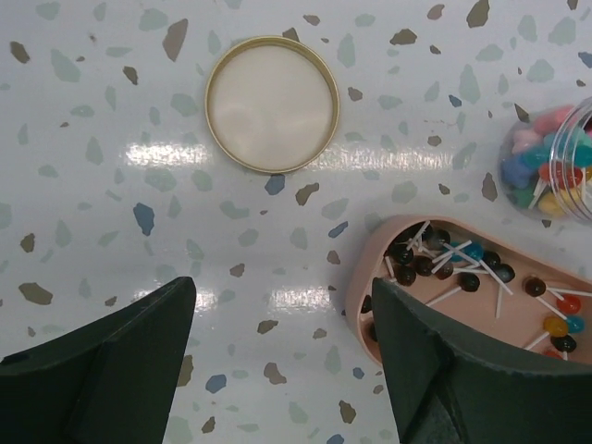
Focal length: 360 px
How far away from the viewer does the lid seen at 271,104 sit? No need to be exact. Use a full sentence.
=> The lid seen at 271,104 has a depth from the camera of 9 in.
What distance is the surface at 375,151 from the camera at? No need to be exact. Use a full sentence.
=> Relative to the camera, the surface at 375,151 sits at a depth of 10 in.
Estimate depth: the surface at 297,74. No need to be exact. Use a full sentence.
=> Judging by eye, the surface at 297,74 is 9 in from the camera.
